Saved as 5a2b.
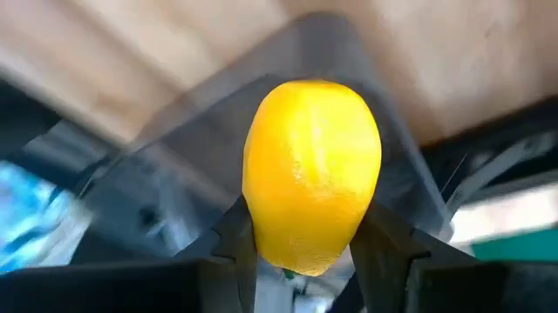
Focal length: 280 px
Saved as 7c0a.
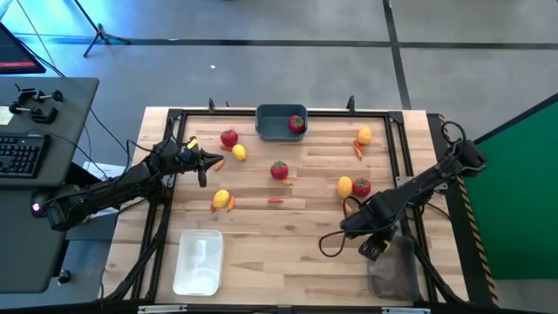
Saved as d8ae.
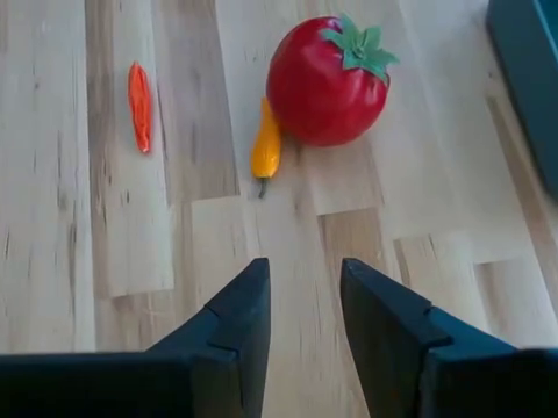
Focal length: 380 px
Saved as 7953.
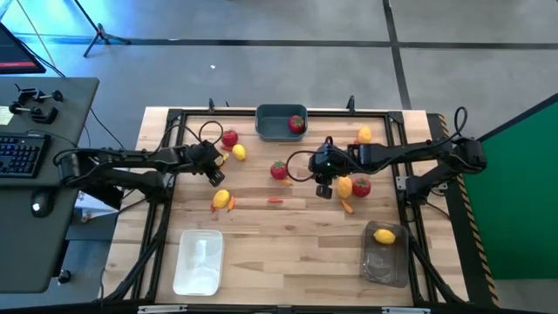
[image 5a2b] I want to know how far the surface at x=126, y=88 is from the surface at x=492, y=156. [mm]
254
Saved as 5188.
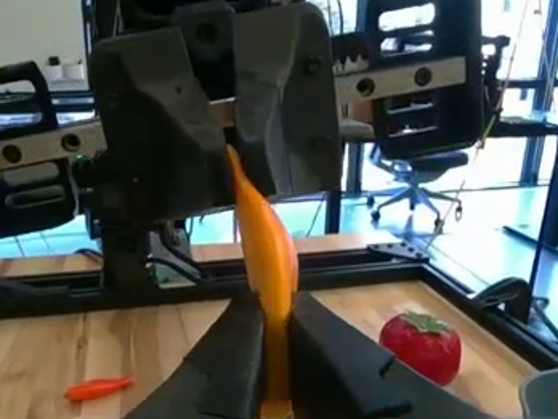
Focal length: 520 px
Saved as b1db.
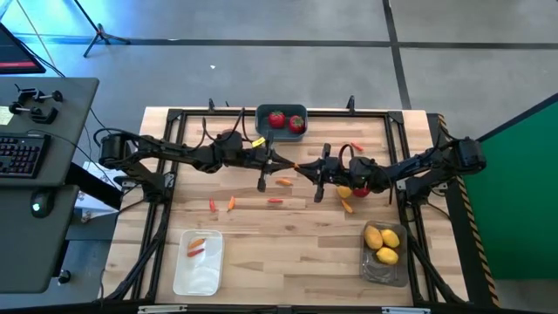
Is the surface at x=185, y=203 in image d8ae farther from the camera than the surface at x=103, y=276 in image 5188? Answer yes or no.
no
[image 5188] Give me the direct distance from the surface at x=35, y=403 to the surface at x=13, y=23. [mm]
2565
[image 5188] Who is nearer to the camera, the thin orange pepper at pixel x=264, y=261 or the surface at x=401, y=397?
surface at x=401, y=397
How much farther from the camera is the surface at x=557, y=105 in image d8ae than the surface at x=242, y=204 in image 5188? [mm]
113
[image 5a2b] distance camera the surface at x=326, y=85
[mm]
83
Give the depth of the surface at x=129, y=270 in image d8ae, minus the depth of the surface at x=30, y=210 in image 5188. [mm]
32
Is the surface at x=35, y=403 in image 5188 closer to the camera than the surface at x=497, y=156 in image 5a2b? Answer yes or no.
no
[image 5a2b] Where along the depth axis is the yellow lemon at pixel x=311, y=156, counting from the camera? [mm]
75
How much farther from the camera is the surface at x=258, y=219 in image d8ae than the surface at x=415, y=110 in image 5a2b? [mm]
35
